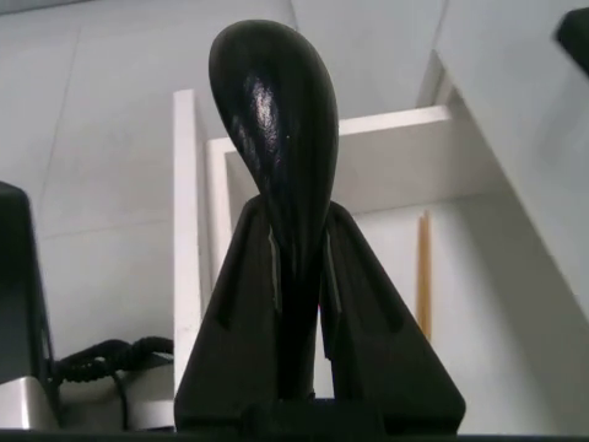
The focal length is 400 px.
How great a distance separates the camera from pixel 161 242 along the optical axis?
94.2 cm

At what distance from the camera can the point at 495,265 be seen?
1.427 feet

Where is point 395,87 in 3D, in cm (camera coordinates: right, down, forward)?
(11.1, -14.8, 45.5)

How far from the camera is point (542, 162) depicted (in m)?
0.23

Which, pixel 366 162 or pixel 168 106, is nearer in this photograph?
pixel 366 162

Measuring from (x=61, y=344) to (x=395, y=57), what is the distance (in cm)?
85.9

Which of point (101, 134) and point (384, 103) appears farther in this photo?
point (101, 134)

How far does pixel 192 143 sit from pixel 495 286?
330 millimetres

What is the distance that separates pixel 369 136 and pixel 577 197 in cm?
17.2

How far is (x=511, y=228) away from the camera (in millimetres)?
454

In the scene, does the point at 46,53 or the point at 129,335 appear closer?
the point at 129,335

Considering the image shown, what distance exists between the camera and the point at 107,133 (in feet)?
3.77

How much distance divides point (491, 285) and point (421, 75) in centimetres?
22.1

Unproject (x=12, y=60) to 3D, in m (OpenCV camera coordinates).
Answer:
(-1.040, -0.592, 1.394)

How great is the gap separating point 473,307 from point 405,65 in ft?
0.82

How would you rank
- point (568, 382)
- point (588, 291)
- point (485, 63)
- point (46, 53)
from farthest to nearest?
point (46, 53) → point (568, 382) → point (485, 63) → point (588, 291)

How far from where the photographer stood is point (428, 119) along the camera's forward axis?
35.3cm

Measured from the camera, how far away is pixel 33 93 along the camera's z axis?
50.40 inches

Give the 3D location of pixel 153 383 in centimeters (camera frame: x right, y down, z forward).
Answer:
(-20.0, 23.0, 55.5)

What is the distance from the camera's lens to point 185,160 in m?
0.32

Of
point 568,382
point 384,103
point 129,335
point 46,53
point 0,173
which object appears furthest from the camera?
point 46,53

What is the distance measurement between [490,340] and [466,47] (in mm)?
266

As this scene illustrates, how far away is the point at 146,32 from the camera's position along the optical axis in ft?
4.54
